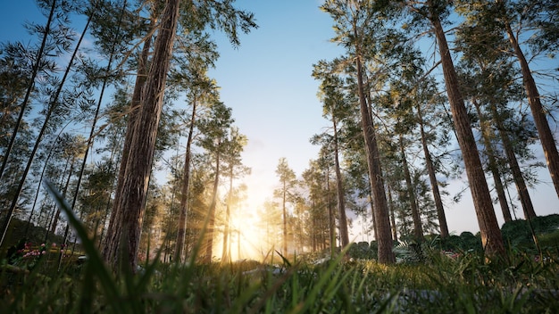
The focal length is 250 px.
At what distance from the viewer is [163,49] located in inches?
231

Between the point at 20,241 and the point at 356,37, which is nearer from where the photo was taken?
the point at 20,241

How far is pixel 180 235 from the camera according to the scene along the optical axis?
12.3 meters

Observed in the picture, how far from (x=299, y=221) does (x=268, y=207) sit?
5.85m

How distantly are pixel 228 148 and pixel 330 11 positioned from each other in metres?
12.6

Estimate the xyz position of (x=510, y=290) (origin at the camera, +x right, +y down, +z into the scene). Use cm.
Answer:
(132, 77, 144)

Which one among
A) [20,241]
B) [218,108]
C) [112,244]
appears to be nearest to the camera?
[20,241]

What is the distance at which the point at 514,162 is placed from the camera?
16031 millimetres

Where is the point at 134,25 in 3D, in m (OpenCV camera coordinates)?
(-4.93, -4.47, 8.51)

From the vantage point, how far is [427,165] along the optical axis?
1873cm

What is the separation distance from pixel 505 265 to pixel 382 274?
0.95m

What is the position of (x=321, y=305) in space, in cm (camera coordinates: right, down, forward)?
(11, 39, 66)

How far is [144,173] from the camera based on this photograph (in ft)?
16.1

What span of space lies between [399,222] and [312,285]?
3181cm

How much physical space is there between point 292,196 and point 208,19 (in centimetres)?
2667

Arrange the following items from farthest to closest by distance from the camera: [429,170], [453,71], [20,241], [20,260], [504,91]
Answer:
1. [429,170]
2. [504,91]
3. [453,71]
4. [20,241]
5. [20,260]

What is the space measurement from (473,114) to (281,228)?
28.3 meters

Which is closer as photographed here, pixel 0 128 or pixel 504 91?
pixel 504 91

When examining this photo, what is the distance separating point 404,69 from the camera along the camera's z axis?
920cm

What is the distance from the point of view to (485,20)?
27.0 ft

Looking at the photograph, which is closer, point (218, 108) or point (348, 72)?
point (348, 72)

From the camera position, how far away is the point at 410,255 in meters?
8.16

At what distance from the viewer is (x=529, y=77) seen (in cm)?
1081
